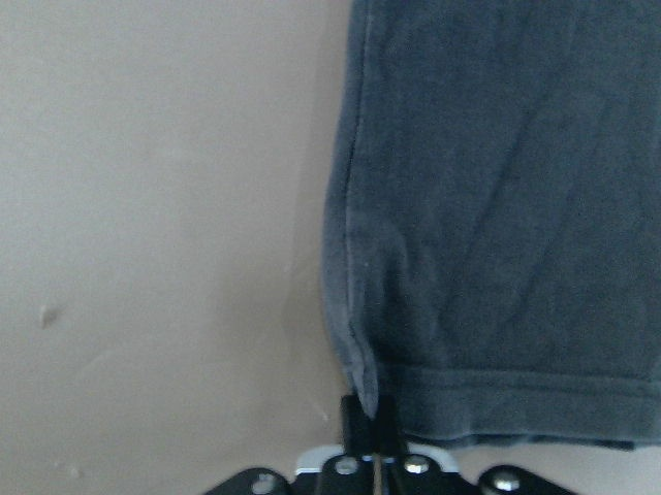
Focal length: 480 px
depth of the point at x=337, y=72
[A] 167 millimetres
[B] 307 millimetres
A
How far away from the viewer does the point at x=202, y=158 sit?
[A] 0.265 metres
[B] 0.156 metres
B
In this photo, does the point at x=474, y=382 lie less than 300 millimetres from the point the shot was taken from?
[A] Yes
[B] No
A
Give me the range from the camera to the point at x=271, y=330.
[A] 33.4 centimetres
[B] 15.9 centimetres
B
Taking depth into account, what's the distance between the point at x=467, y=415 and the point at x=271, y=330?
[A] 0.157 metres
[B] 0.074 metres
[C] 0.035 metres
B
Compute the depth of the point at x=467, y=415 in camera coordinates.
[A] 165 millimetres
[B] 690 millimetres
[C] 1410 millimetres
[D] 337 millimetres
A
